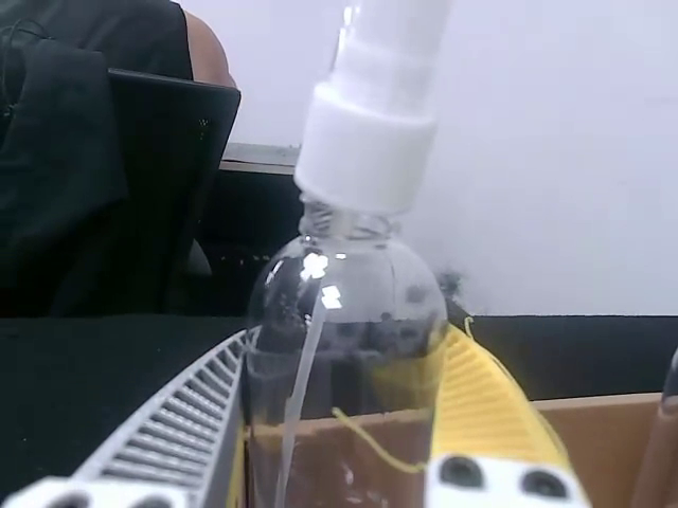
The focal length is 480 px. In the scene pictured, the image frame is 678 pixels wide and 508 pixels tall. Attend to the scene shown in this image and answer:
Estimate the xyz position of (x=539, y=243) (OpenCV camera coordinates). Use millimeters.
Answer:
(401, -5, 910)

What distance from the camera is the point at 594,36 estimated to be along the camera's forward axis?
0.788 m

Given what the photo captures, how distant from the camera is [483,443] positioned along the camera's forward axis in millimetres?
87

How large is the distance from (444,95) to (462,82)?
0.234 feet

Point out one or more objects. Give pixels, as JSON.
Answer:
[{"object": "capped bottle", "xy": [343, 307]}]

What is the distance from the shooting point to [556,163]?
86.8 cm

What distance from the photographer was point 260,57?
1488 millimetres

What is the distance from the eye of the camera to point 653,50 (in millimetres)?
695

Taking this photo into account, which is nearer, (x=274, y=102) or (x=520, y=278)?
(x=520, y=278)

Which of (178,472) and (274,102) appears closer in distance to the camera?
(178,472)

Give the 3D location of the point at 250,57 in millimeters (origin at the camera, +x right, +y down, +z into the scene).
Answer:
(-234, -583, 1490)

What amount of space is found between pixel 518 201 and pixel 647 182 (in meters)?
0.268

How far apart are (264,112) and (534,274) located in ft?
3.176

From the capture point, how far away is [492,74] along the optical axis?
3.378 ft

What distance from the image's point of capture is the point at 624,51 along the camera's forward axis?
2.423 ft

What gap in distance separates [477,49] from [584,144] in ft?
1.261

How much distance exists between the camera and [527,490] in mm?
73

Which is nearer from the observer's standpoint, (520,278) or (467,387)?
(467,387)
